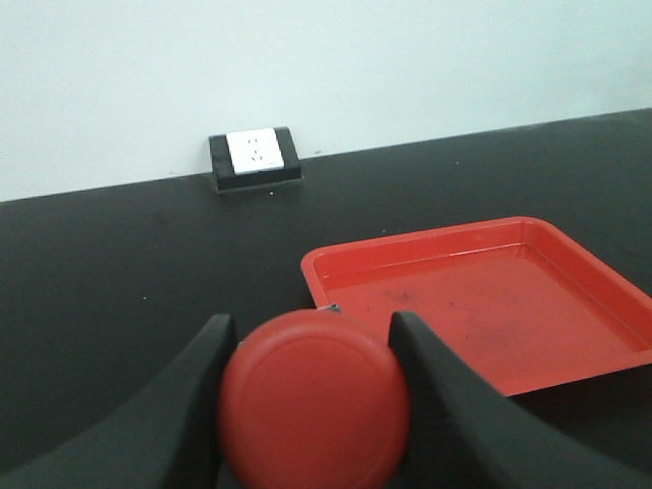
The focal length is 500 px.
In this picture, how far from the camera is the point at <57, 41>, in centimetres? Format: JSON
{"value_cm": 75.9}

Which one is deeper in the image, the point at <320, 94> or the point at <96, 333>? Format: JSON
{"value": "point at <320, 94>"}

Judging from the image, how far is the point at <445, 105> from the point at <320, 94>, in centimetres? Format: JSON
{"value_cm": 26.2}

how far between the point at <394, 85> and the point at <186, 439>
In centimetres, please. Format: JSON
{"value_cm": 93.6}

Need depth of the point at <394, 85> from the camera. In centimetres, please. Format: JSON
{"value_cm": 94.6}

For the point at <285, 335> and the point at <445, 105>, which is farther from the camera? Format: JSON
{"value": "point at <445, 105>"}

